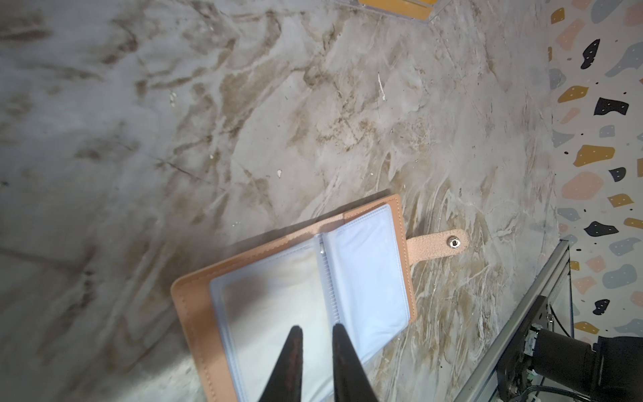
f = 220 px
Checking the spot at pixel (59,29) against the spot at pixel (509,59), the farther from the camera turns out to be the spot at pixel (509,59).
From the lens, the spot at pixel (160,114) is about four inches away.
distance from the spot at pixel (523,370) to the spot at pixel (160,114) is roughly twenty inches
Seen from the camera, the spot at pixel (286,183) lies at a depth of five inches.
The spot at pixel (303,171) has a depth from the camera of six inches.
